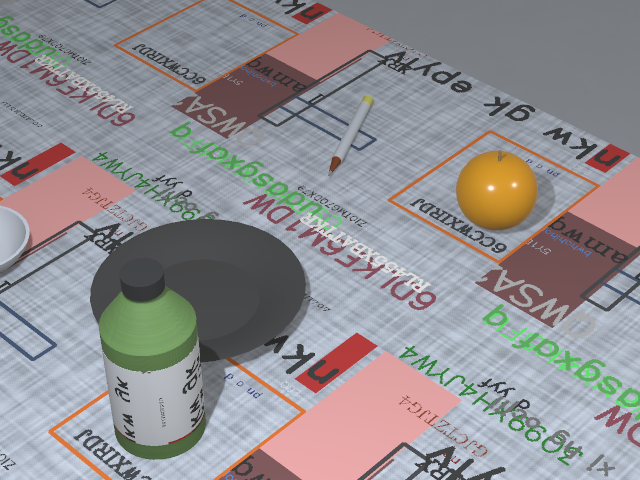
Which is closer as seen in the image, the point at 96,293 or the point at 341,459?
the point at 341,459

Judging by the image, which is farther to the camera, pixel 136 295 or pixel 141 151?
pixel 141 151

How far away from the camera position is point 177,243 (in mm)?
1202

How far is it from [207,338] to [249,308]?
47 millimetres

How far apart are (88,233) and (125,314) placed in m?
0.28

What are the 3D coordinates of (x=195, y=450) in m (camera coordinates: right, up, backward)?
(-0.091, -0.154, -1.039)

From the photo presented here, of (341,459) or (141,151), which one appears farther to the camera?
(141,151)

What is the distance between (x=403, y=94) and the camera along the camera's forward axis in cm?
138.8

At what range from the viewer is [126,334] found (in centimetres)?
96.5

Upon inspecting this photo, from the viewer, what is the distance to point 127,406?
100.2 cm

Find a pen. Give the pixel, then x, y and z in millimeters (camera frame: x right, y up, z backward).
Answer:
(350,133), at (28, 99, -1322)

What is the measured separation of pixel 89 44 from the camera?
1.47 m

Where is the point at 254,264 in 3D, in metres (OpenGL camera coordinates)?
(-0.054, -0.020, -1.185)

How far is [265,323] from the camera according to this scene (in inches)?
44.26

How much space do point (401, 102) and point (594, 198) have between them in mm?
224

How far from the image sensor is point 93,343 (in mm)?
1126

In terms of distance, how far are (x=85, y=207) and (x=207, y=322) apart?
0.19m

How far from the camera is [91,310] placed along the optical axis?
3.791 ft
